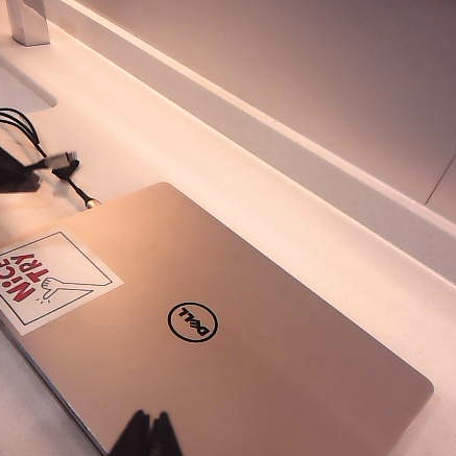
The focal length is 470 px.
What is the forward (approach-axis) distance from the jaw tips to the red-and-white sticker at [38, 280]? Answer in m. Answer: 0.246 m.
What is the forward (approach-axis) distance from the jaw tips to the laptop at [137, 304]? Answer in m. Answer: 0.237 m.
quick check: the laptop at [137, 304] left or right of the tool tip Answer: Left.
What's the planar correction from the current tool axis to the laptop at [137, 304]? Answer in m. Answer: Left: 0.045 m / down: 0.155 m.
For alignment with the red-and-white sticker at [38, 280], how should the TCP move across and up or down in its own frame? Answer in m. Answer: Left: 0.124 m / down: 0.139 m.
